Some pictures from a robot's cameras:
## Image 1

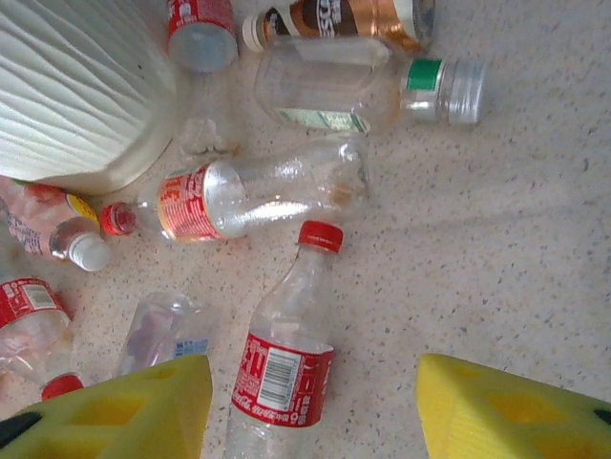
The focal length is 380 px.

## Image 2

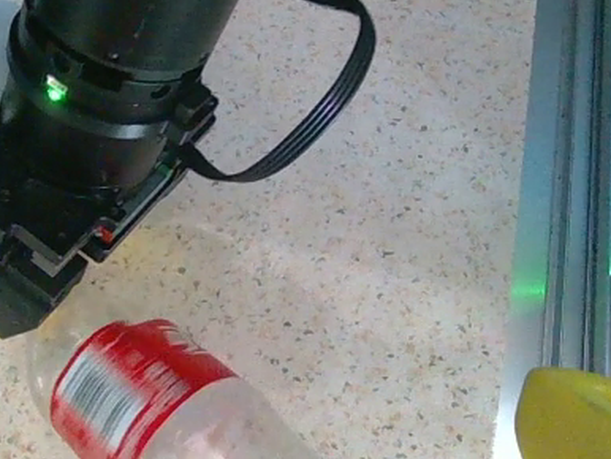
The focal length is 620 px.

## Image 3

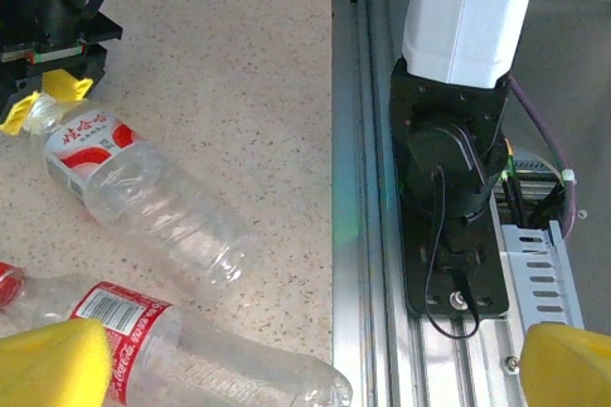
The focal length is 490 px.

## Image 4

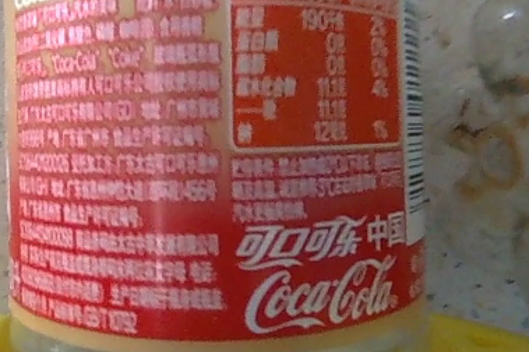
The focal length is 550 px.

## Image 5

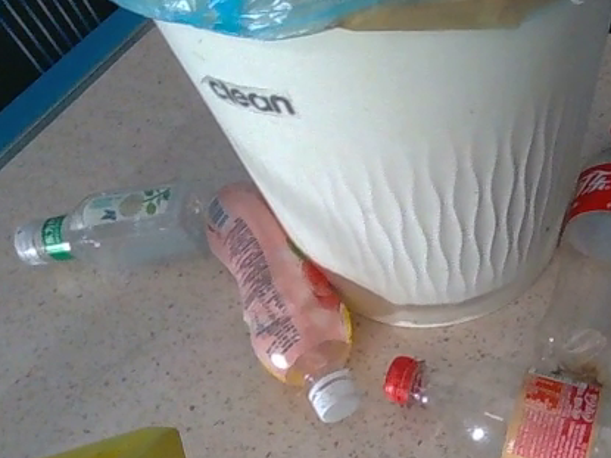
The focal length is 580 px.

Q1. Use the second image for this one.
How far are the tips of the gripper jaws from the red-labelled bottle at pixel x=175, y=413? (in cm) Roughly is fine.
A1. Around 12 centimeters, I'd say.

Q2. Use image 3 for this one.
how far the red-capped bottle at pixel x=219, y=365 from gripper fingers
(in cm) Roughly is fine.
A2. That's about 21 centimeters.

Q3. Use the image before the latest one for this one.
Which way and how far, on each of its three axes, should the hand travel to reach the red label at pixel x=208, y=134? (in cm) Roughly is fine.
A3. 0 centimeters left, 5 centimeters up and 2 centimeters back to reach the red label at pixel x=208, y=134.

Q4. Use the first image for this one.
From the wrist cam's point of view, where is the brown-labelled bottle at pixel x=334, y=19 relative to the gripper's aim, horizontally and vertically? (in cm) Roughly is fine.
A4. 2 centimeters right and 9 centimeters up.

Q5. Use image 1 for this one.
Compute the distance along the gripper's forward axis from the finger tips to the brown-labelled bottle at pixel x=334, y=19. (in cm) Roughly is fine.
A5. 25 centimeters in the pointing direction.

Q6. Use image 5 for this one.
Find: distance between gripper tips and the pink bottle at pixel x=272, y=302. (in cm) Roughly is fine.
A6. Something like 31 centimeters.

